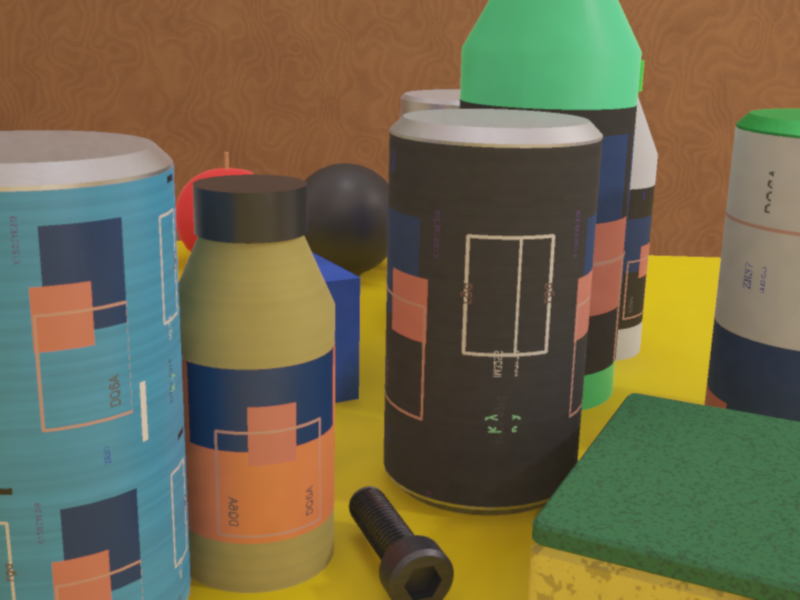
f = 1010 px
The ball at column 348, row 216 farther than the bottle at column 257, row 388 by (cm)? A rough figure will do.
31 cm

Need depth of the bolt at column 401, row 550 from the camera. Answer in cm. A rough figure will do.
26 cm

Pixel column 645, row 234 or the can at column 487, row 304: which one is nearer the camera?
the can at column 487, row 304

